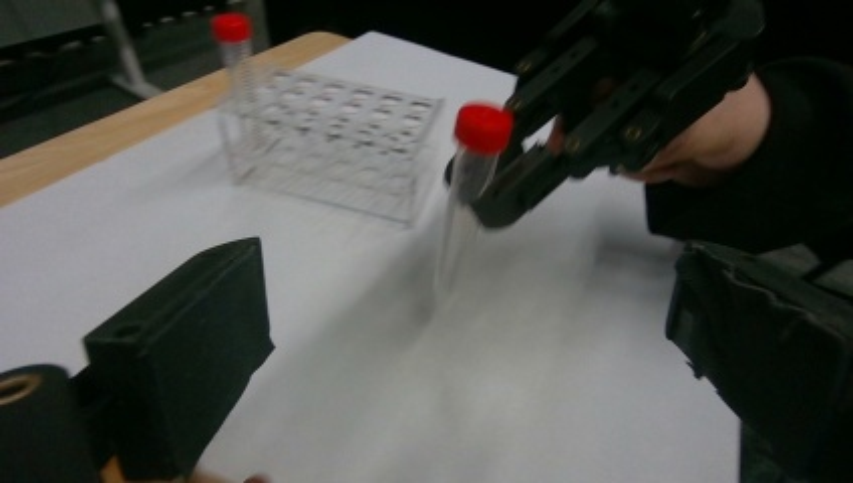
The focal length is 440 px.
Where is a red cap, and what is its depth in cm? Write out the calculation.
Position in the image: (483, 121)
Opposite edges: (457, 121), (510, 134)
Size in pixels = √((510 - 457)² + (134 - 121)²) = 55 px
True size ≈ 2.0 cm
Depth = focal length × true size / size in pixels = 440 × 2.0 / 55 = 16.0 cm
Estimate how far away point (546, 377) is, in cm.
26.2
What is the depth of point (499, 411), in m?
0.244
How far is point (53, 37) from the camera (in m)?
1.728
